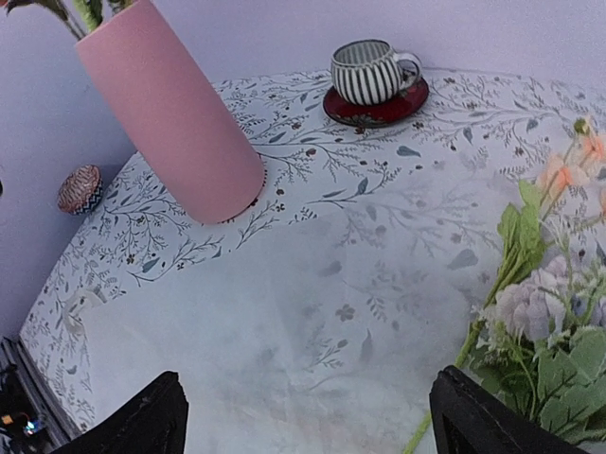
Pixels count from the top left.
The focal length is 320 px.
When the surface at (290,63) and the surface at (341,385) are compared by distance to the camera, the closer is the surface at (341,385).
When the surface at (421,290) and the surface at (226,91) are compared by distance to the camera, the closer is the surface at (421,290).
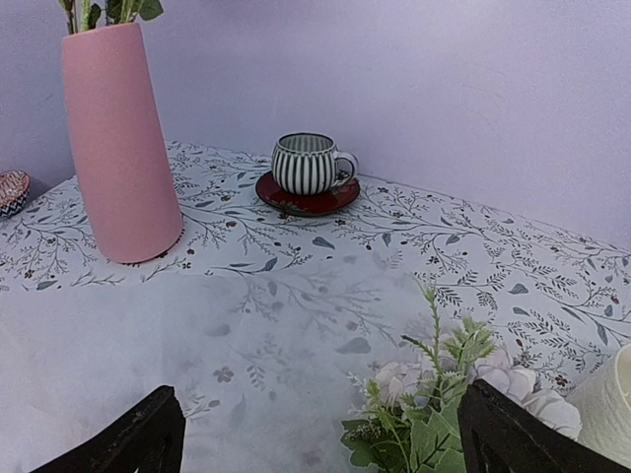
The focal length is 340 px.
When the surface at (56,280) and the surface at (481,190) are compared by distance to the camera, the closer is the surface at (56,280).
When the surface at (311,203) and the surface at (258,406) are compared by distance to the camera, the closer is the surface at (258,406).
